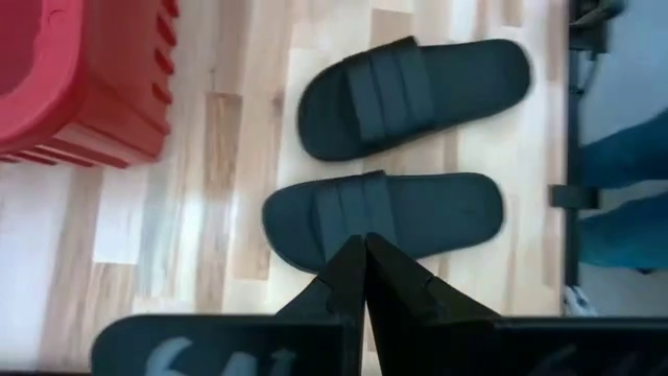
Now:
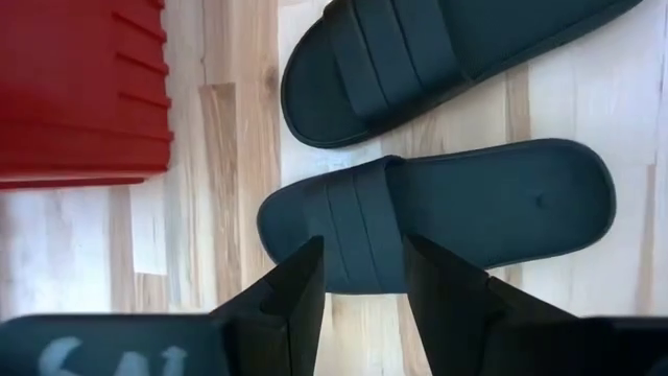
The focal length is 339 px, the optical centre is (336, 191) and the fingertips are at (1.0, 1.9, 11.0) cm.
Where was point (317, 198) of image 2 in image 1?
[329, 197]
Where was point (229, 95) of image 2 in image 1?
[236, 105]
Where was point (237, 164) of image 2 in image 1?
[236, 164]
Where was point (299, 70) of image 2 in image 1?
[313, 96]
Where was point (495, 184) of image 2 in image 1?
[441, 197]
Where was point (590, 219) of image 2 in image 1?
[490, 225]
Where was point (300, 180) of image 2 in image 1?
[296, 183]
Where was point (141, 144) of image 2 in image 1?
[146, 129]
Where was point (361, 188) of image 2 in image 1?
[368, 191]
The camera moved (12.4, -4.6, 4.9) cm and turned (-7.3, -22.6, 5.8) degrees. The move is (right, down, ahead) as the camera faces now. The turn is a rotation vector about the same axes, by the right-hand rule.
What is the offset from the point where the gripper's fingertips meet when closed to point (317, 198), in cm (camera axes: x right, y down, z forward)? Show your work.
Same point in image 1: (329, 197)
Lens distortion: small
With the camera's turn undone = (329, 197) rotated by (7.3, 22.6, -5.8) degrees = (468, 145)
Disparity in x = 468 - 317 = 151 px
Pixels from centre = 468 - 336 = 132 px
Depth = (focal length × move right - pixels from centre × move ahead) / disparity = (339 × 12.4 - 132 × 4.9) / 151 = (4203.6 - 646.8) / 151 = 3556.8 / 151 = 23.6 cm
Right of the camera = (x - centre x) × depth / focal length = (317 - 336) × 23.6 / 339 = -1.3 cm
Down from the camera = (y - centre y) × depth / focal length = (198 - 191) × 23.6 / 339 = 0.5 cm
From the fingertips = (right, down, depth) - fingertips = (-1.3, 0.5, 23.6) - (1.0, 1.9, 11.0) = (-2.3, -1.4, 12.6) cm
Between the fingers? no
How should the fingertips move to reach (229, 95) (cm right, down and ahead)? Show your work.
Same point in image 1: (236, 105)
Lens distortion: small
With the camera's turn undone = (236, 105) rotated by (7.3, 22.6, -5.8) degrees = (361, 65)
Disparity in x = 361 - 229 = 132 px
Pixels from centre = 361 - 336 = 25 px
Depth = (focal length × move right - pixels from centre × move ahead) / disparity = (339 × 12.4 - 25 × 4.9) / 132 = (4203.6 - 122.5) / 132 = 4081.1 / 132 = 30.9 cm
Right of the camera = (x - centre x) × depth / focal length = (229 - 336) × 30.9 / 339 = -9.8 cm
Down from the camera = (y - centre y) × depth / focal length = (95 - 191) × 30.9 / 339 = -8.8 cm
From the fingertips = (right, down, depth) - fingertips = (-9.8, -8.8, 30.9) - (1.0, 1.9, 11.0) = (-10.8, -10.7, 19.9) cm
Between the fingers? no
